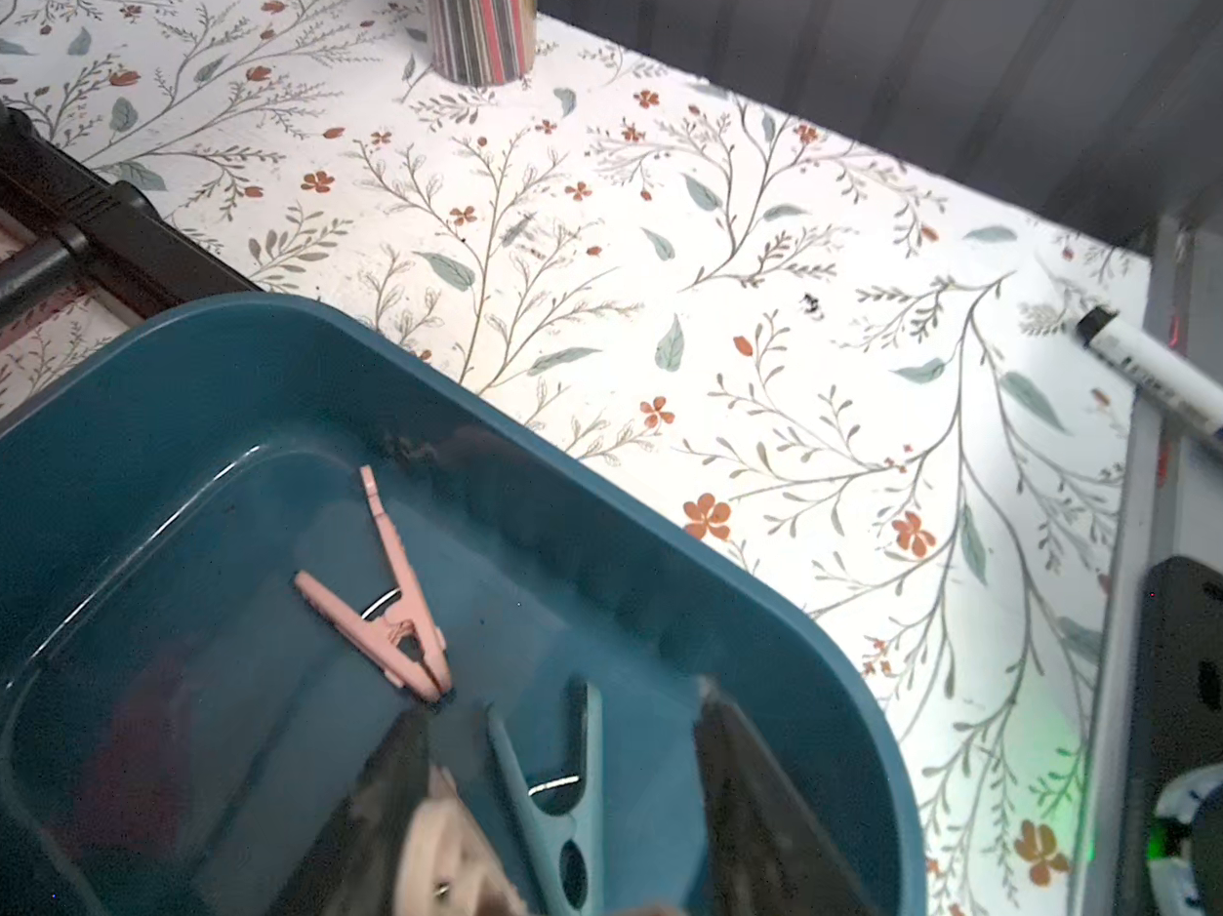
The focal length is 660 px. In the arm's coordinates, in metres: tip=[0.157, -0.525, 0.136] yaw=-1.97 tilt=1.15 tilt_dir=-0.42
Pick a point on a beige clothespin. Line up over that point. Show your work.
Beige clothespin: at (438, 856)
Going straight down, the gripper lands at: (542, 828)
Error right in the picture ≈ -0.016 m
Error up in the picture ≈ -0.013 m
Picture right, in the arm's axes = (cos(yaw), sin(yaw)) = (cos(-1.97), sin(-1.97)) = (-0.389, -0.921)
Picture up, in the arm's axes = (-sin(yaw), cos(yaw)) = (0.921, -0.389)
Move = error right * picture right + error up * picture up = -0.016 * (-0.389, -0.921) + (-0.013) * (0.921, -0.389) = (-0.006, 0.020) m
Target = tip + move = (0.157, -0.525) + (-0.006, 0.020) = (0.151, -0.505) m
Length of the move = sqrt((-0.006)^2 + 0.020^2) = 0.021 m
Lined up to begin with (within 0.02 m)? 0.021 >= 0.02, so no
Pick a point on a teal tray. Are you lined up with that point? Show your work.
Teal tray: at (643, 521)
Going straight down, the gripper lands at: (542, 828)
Error right in the picture ≈ 0.024 m
Error up in the picture ≈ 0.060 m
Picture right, in the arm's axes = (cos(yaw), sin(yaw)) = (cos(-1.97), sin(-1.97)) = (-0.389, -0.921)
Picture up, in the arm's axes = (-sin(yaw), cos(yaw)) = (0.921, -0.389)
Move = error right * picture right + error up * picture up = 0.024 * (-0.389, -0.921) + 0.060 * (0.921, -0.389) = (0.046, -0.045) m
Target = tip + move = (0.157, -0.525) + (0.046, -0.045) = (0.203, -0.570) m
Length of the move = sqrt(0.046^2 + (-0.045)^2) = 0.064 m
Lined up (within 0.02 m)? 0.064 >= 0.02, so no
